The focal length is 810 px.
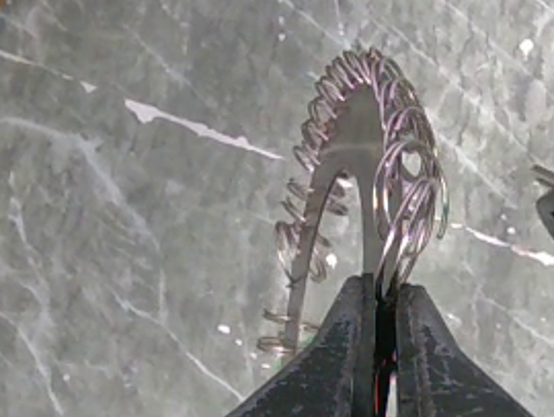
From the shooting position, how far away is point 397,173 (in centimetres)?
15.2

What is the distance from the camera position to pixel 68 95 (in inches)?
19.49

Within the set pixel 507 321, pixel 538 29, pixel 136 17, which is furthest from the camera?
pixel 136 17

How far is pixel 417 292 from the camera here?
0.14 m

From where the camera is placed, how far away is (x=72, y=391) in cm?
45.9

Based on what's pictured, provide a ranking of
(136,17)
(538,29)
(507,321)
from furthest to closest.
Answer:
(136,17)
(538,29)
(507,321)

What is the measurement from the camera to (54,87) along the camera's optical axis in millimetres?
497

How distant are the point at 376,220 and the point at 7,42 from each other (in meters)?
0.41

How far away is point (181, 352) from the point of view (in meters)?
0.46

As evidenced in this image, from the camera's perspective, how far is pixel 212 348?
1.483ft

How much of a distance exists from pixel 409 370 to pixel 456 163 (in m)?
0.35

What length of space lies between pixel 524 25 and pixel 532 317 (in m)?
0.17

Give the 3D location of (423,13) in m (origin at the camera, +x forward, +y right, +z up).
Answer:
(0.473, 0.088, 0.117)

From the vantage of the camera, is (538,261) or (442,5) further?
(442,5)

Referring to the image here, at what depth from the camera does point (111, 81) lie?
49.3cm

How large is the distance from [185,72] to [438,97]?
0.15 meters

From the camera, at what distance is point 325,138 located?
209mm

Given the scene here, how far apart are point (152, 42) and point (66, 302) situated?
0.16 meters

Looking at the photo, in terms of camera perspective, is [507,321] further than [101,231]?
No

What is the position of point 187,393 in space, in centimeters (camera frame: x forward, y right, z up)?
(44.9, -4.7, -10.0)

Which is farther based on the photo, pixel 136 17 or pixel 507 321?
pixel 136 17

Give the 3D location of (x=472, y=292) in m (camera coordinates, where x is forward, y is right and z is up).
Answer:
(0.436, 0.109, -0.047)
